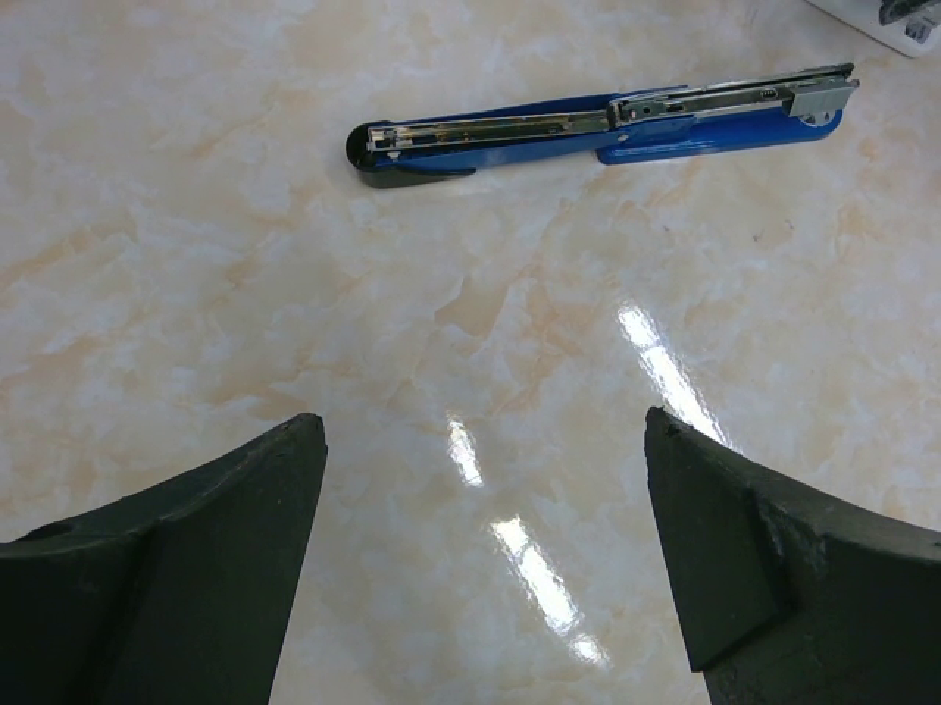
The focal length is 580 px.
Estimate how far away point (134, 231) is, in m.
0.297
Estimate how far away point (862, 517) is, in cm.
8.0
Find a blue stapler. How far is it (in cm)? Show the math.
Location: (662, 124)
Edges: (350, 161), (848, 99)
Apparent size = √((848 − 350)² + (161 − 99)²) = 502 px
True size ≈ 27.4 cm
Depth = focal length × true size ÷ apparent size = 580 × 27.4 ÷ 502 = 31.7 cm
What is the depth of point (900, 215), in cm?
34.0
